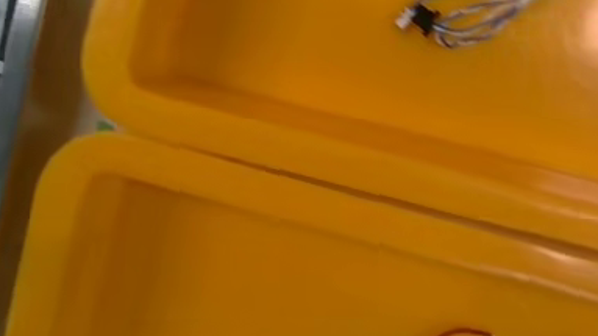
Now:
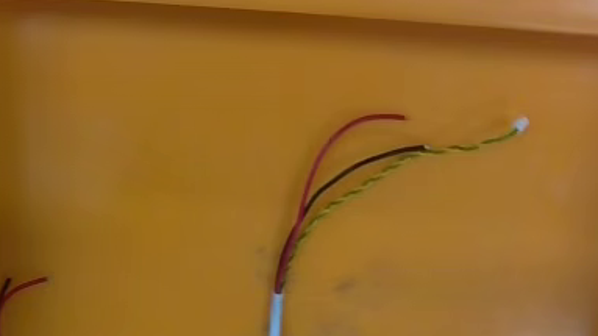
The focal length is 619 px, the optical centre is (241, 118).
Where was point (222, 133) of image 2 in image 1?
[337, 322]
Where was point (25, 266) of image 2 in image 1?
out of view
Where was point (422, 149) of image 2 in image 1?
out of view
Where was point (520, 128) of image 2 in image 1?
out of view
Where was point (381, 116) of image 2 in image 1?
[473, 332]
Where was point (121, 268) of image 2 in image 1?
out of view
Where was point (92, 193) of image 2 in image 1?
out of view
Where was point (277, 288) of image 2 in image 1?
out of view
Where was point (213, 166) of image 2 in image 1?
out of view
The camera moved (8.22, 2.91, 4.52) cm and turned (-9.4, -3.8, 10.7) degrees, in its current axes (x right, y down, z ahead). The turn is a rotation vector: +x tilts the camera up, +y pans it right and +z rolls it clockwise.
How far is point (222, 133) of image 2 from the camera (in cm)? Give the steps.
Same point in image 1: (337, 322)
Lens distortion: small
Without the rotation = (337, 322) rotated by (9.4, 3.8, -10.7) degrees = (401, 193)
Parallax in x = 401 - 222 = 179 px
Pixels from centre = 401 - 241 = 160 px
Depth = (focal length * move right - pixels from centre * move ahead) / parallax = (619 * 8.22 - 160 * 4.52) / 179 = (5088.18 - 723.2) / 179 = 4364.98 / 179 = 24.4 cm
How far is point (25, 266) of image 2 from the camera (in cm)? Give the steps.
Same point in image 1: out of view, so can't triangulate
Depth ~ 26.5 cm
